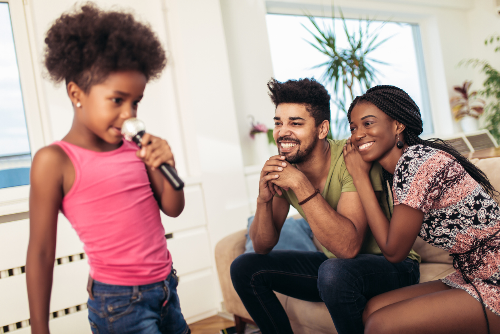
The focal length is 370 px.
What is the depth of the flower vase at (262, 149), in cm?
313.7
